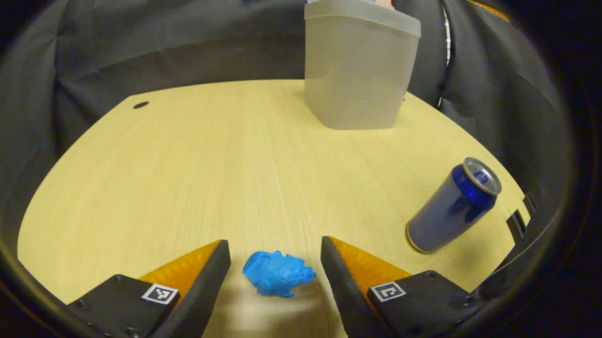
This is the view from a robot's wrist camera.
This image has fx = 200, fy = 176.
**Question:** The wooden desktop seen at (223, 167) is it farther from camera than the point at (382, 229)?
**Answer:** yep

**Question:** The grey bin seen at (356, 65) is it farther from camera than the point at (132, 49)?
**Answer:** nope

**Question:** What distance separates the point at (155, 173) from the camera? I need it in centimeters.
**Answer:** 25.4 centimeters

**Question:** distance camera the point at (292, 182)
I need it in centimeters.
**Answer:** 27.6 centimeters

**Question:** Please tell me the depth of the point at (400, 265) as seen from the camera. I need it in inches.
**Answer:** 7.3 inches

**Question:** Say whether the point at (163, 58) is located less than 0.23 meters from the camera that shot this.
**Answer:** nope

